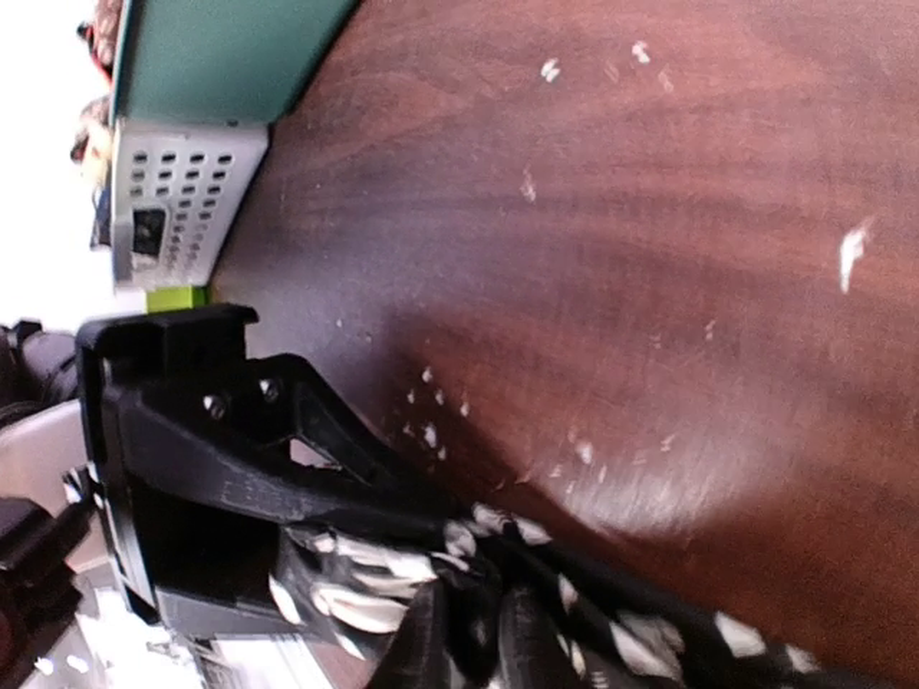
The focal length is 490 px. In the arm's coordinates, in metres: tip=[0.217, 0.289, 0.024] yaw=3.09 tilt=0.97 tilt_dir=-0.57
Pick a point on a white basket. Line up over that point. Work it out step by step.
White basket: pixel (183, 171)
Where the gripper would land: (518, 584)
Error right in the picture ≈ -0.189 m
Error up in the picture ≈ 0.148 m
Picture right, in the arm's axes = (cos(yaw), sin(yaw)) = (cos(3.09), sin(3.09)) = (-0.999, 0.052)
Picture up, in the arm's axes = (-sin(yaw), cos(yaw)) = (-0.052, -0.999)
Move = error right × picture right + error up × picture up = -0.189 × (-0.999, 0.052) + 0.148 × (-0.052, -0.999) = (0.181, -0.158) m
New position = tip + move = (0.217, 0.289) + (0.181, -0.158) = (0.398, 0.131) m
Length of the move = √(0.181² + (-0.158)²) = 0.240 m
Lined up before the move (within 0.02 m)? 0.240 ≥ 0.02, so no
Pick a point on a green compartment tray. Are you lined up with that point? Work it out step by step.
Green compartment tray: pixel (198, 61)
Where the gripper would land: (518, 584)
Error right in the picture ≈ -0.102 m
Error up in the picture ≈ 0.163 m
Picture right, in the arm's axes = (cos(yaw), sin(yaw)) = (cos(3.09), sin(3.09)) = (-0.999, 0.052)
Picture up, in the arm's axes = (-sin(yaw), cos(yaw)) = (-0.052, -0.999)
Move = error right × picture right + error up × picture up = -0.102 × (-0.999, 0.052) + 0.163 × (-0.052, -0.999) = (0.093, -0.168) m
New position = tip + move = (0.217, 0.289) + (0.093, -0.168) = (0.310, 0.121) m
Length of the move = √(0.093² + (-0.168)²) = 0.192 m
Lined up (within 0.02 m)? 0.192 ≥ 0.02, so no
